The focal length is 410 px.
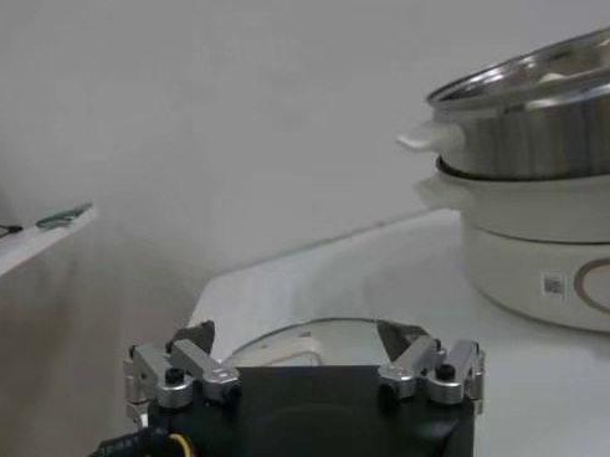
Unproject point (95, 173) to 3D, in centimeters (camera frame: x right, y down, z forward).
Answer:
(-39.1, -10.3, 73.2)

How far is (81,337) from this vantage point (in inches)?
32.90

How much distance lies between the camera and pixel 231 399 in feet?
0.502

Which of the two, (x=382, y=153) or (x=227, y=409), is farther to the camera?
(x=382, y=153)

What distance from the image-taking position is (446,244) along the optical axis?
0.605 meters

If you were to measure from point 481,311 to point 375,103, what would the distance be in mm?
395

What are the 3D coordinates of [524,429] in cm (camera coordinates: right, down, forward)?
(15.5, 14.2, 29.9)

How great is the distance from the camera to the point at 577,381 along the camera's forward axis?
323 mm

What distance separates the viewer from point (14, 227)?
2.305ft

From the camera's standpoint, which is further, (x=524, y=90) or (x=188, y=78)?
(x=188, y=78)

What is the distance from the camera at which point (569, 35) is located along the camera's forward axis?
661 mm

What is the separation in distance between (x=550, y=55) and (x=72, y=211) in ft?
2.207

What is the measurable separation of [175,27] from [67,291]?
0.555m

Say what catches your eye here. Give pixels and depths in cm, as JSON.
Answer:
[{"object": "steamer", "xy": [570, 266], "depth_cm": 34.4}]

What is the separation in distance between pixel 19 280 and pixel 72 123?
0.356 m

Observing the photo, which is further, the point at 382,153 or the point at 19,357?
the point at 19,357

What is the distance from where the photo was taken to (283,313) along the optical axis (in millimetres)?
556

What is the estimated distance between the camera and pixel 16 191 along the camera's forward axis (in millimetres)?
744
